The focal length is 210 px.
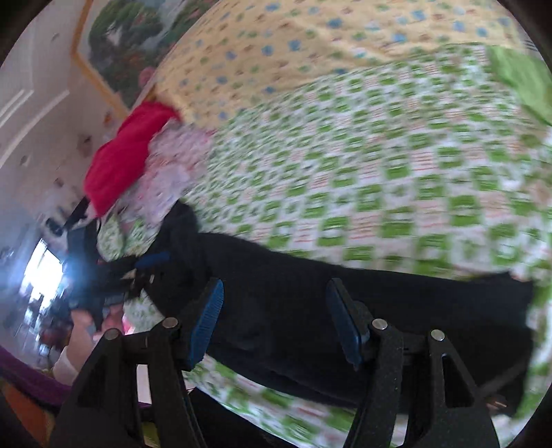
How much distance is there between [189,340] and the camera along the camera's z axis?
0.216 feet

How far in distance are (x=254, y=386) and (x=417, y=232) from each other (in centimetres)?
24.6

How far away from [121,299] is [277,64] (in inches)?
25.59

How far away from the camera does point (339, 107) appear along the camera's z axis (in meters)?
0.427

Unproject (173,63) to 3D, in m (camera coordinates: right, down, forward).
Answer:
(-0.386, -0.632, 0.566)

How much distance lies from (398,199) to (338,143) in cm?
20.5

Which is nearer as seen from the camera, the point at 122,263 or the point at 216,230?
the point at 122,263

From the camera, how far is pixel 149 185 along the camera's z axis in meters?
0.654

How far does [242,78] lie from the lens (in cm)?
54.7

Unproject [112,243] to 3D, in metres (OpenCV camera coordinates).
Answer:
(-0.602, 0.060, 0.623)

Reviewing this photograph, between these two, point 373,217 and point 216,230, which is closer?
point 373,217

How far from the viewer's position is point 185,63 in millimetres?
539

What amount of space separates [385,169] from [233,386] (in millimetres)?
359

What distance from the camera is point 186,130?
28.08 inches

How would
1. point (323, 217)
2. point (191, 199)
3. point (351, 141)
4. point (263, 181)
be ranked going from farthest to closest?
point (191, 199) → point (263, 181) → point (351, 141) → point (323, 217)

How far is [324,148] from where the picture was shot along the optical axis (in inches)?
15.82

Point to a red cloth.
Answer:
(124, 155)

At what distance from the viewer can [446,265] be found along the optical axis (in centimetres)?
15.3
